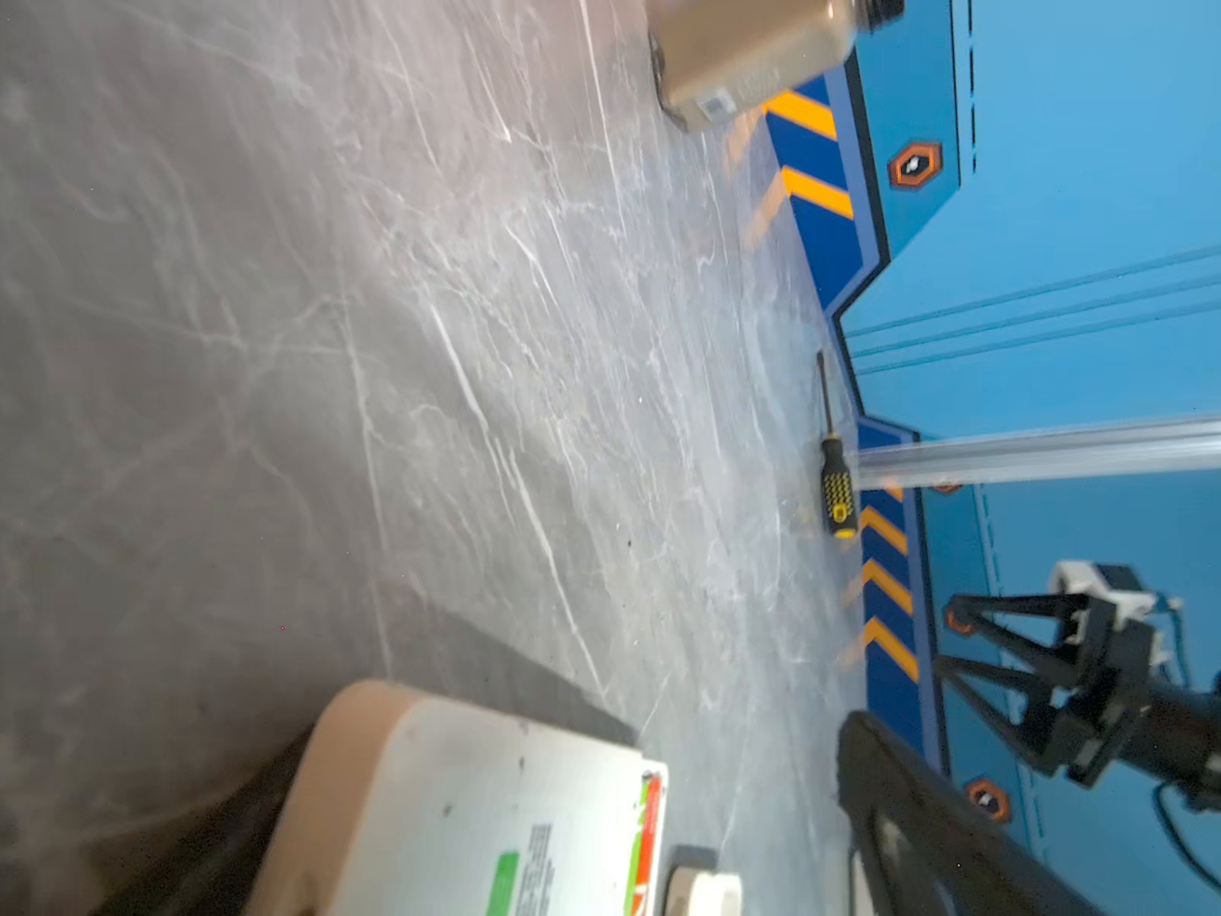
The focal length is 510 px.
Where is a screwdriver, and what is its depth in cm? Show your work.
Pixel: (837, 488)
Endpoints: (820, 351), (843, 539)
Apparent size = √((843 - 820)² + (539 - 351)²) = 189 px
Physical size ≈ 20.0 cm
Depth = focal length × physical size / apparent size = 510 × 20.0 / 189 = 54.0 cm
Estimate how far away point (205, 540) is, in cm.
8.4
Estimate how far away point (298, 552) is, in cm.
9.5
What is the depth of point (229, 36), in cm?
9.5
